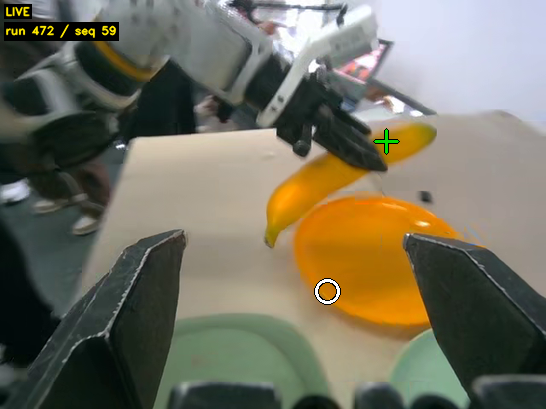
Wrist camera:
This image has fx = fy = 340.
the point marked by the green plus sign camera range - 11.8 inches
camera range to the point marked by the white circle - 13.3 inches
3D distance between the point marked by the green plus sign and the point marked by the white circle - 6.1 inches
